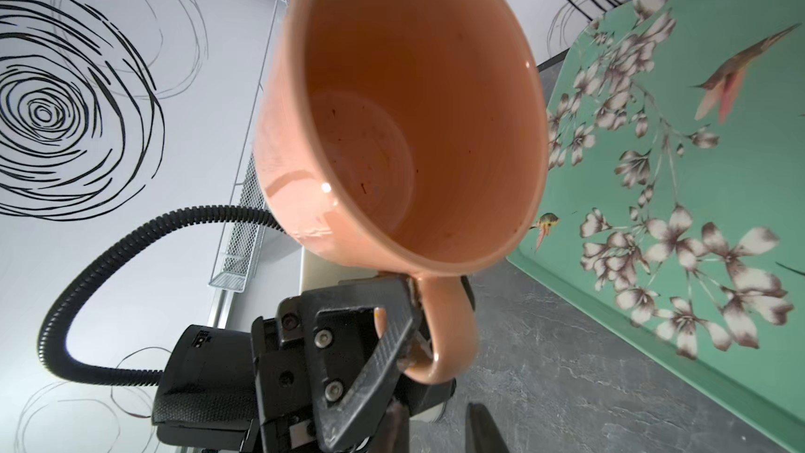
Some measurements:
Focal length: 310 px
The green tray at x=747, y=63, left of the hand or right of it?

Right

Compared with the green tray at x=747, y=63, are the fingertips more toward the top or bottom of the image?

Bottom

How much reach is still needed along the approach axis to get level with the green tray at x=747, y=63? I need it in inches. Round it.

8 inches

